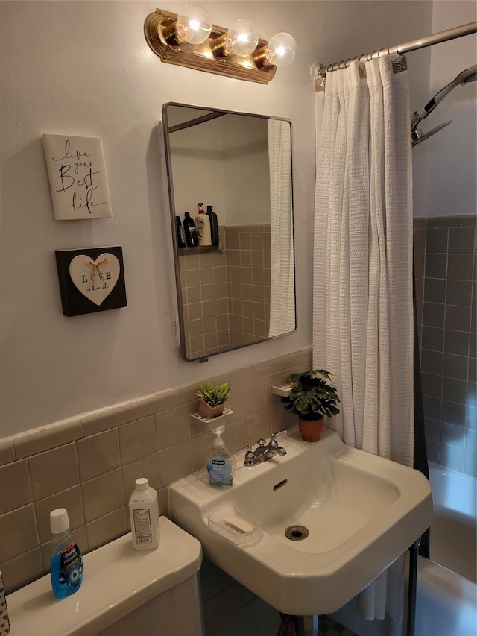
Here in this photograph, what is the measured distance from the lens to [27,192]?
995 millimetres

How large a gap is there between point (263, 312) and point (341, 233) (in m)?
0.37

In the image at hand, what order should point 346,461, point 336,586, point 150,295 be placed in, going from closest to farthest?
1. point 336,586
2. point 150,295
3. point 346,461

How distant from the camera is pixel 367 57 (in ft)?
4.75

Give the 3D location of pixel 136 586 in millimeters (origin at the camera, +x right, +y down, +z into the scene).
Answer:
(-224, 592, 1022)

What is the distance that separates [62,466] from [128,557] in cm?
28

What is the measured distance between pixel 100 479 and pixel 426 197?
1.92 m

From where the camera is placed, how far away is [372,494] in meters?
1.44

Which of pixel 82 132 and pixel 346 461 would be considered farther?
pixel 346 461

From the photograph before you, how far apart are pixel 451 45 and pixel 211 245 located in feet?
5.17

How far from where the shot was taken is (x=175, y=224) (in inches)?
48.7

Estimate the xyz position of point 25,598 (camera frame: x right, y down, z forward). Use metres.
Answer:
(-0.47, 0.61, 1.02)

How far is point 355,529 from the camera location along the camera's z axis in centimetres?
139

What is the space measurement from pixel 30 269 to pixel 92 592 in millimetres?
722

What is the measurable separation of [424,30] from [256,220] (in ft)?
4.45

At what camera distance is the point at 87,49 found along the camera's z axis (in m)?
1.04

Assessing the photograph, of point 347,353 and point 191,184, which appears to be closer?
point 191,184

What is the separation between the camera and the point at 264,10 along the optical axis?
1394mm

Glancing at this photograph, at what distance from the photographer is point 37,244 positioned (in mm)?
1020

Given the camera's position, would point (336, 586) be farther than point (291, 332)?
No

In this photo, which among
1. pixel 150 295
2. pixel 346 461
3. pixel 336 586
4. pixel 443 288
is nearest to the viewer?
pixel 336 586

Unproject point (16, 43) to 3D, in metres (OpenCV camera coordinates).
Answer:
(-0.46, -0.56, 0.95)

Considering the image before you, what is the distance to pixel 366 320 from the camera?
5.15 ft
